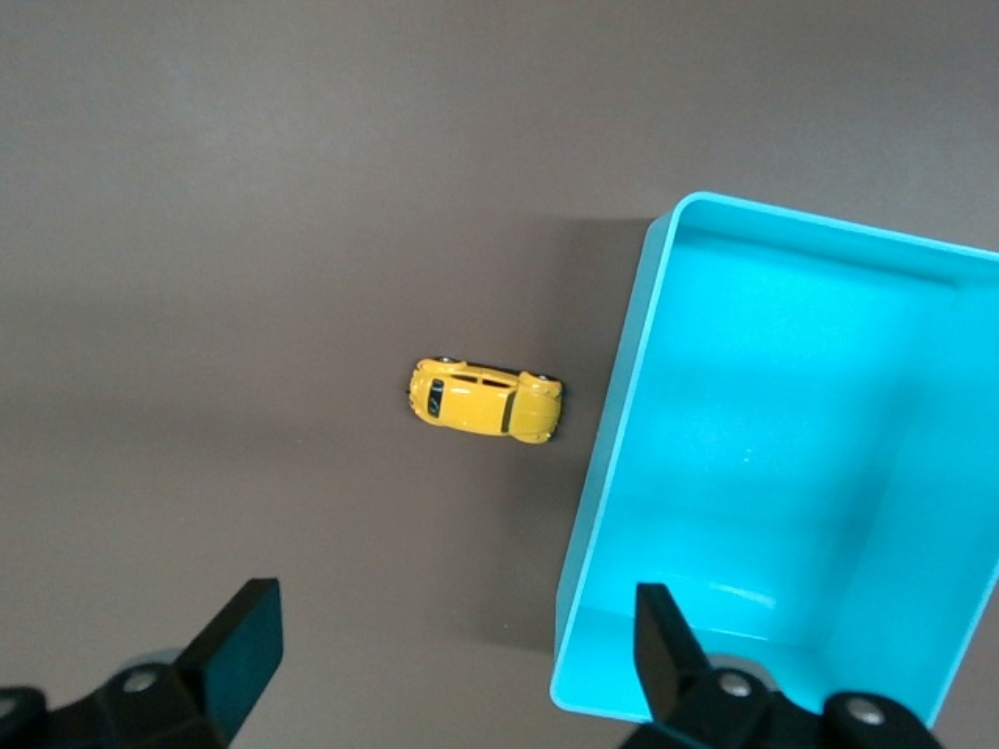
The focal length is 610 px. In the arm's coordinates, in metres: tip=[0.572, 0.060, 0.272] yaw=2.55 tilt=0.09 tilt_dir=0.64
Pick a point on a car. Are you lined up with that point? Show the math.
Car: at (456, 394)
Going straight down, the gripper lands at: (494, 392)
Offset right in the image ≈ -0.025 m
Offset up in the image ≈ 0.000 m
Image right, in the arm's axes = (cos(yaw), sin(yaw)) = (cos(2.55), sin(2.55)) = (-0.830, 0.558)
Image up, in the arm's axes = (-sin(yaw), cos(yaw)) = (-0.558, -0.830)
Move = offset right × image right + offset up × image up = -0.025 × (-0.830, 0.558) + 0.000 × (-0.558, -0.830) = (0.021, -0.014) m
Goal = tip + move = (0.572, 0.060) + (0.021, -0.014) = (0.593, 0.046) m
Distance to move = √(0.021² + (-0.014)²) = 0.025 m
Lined up (within 0.02 m)? 0.025 ≥ 0.02, so no
